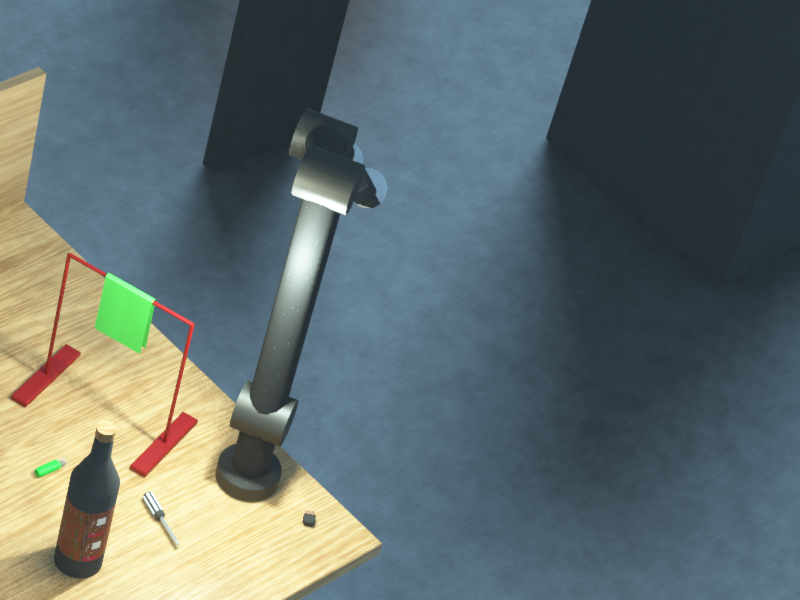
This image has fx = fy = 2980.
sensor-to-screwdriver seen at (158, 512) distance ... 4.73m
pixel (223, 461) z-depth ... 4.81m
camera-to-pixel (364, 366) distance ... 6.05m
